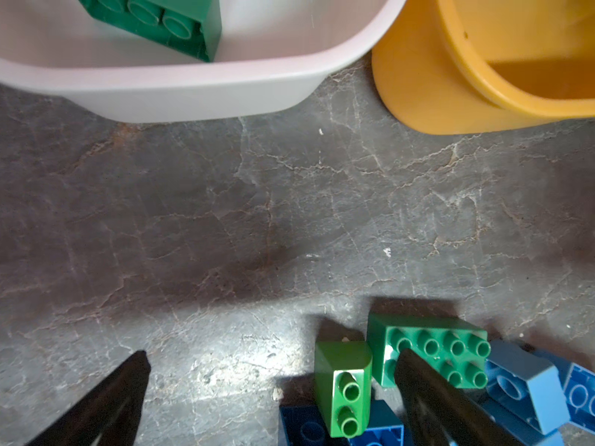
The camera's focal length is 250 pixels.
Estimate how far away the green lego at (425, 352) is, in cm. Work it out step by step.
Actual span ~ 6.3 cm
Edges: (371, 350), (486, 356)
Span in the image = sqrt((486 - 371)**2 + (356 - 350)**2) = 115 px
Depth = focal length * actual span / span in the image = 250 * 6.3 / 115 = 13.7 cm
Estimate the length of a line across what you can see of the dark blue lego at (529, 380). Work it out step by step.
Actual span ~ 3.9 cm
Edges: (509, 411), (545, 359)
Span in the image = sqrt((545 - 509)**2 + (411 - 359)**2) = 63 px
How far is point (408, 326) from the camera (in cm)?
14.1
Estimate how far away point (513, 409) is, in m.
0.152
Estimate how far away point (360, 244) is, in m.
0.154
